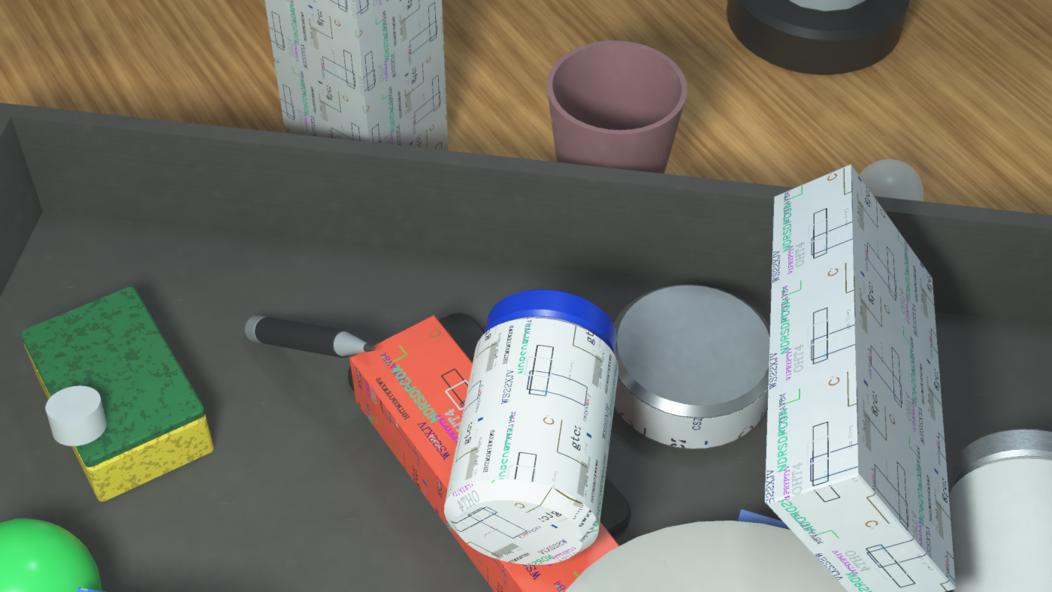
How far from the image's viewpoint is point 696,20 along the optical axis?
0.96 meters

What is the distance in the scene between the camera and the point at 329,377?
769 mm

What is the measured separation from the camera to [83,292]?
2.641ft

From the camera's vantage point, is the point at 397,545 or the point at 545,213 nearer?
the point at 397,545

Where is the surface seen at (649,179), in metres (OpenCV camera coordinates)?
(0.063, -0.060, 0.764)

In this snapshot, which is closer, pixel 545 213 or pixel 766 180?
pixel 545 213

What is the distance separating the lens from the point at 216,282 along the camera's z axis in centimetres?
81.0

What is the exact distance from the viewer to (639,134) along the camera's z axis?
0.76 m

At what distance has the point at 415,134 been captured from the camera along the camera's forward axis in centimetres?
83.8

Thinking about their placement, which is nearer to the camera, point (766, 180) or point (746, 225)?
point (746, 225)

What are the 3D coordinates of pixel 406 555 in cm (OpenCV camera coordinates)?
(-5.6, 12.2, 70.0)

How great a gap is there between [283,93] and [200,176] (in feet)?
0.22

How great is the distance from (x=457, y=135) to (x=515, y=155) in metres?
0.04

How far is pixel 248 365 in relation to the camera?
77.3cm

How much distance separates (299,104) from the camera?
0.82 meters

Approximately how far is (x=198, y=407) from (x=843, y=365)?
30.8 cm

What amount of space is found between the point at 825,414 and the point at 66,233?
45.8 cm

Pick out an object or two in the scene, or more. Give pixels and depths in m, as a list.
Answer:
- marker (305, 336): 0.736 m
- can (691, 366): 0.731 m
